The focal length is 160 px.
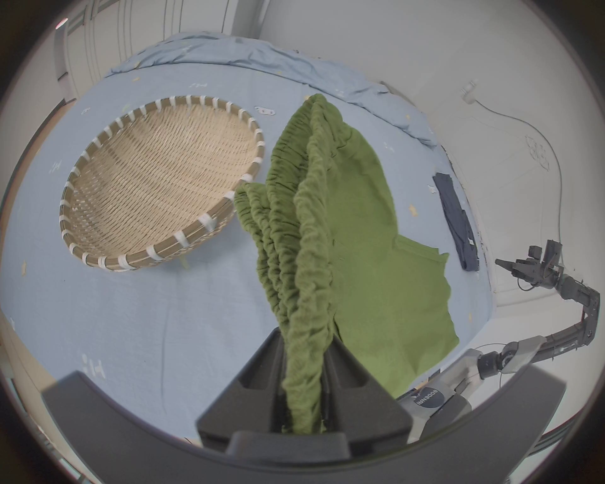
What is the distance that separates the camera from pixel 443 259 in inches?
14.57

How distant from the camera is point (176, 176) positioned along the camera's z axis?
0.208 metres

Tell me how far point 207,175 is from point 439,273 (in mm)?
546

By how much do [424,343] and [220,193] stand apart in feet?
1.513

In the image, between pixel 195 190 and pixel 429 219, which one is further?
pixel 429 219

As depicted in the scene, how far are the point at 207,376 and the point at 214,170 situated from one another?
0.291 m

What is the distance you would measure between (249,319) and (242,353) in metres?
0.046

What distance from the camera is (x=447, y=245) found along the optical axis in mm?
422

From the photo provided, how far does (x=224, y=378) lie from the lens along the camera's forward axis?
152mm

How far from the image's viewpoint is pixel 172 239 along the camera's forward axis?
0.372 feet

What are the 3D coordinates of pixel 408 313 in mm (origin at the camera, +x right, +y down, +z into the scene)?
(199, 135, 260)

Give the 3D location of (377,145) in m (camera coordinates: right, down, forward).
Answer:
(0.237, -0.305, 0.442)

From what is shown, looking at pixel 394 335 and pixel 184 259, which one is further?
pixel 394 335

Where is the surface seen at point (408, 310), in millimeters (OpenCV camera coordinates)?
(201, 131, 262)

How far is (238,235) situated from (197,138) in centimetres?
19.6

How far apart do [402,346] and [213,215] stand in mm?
343

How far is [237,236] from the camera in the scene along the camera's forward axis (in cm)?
21.6

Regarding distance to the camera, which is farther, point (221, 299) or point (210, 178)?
point (210, 178)

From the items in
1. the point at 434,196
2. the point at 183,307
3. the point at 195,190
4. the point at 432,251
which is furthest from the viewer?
the point at 434,196

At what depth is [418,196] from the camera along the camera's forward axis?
435 mm

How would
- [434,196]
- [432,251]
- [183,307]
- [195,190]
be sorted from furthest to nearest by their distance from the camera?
1. [434,196]
2. [432,251]
3. [195,190]
4. [183,307]

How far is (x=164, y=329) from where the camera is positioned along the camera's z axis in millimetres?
147

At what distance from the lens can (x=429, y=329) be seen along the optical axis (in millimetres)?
267
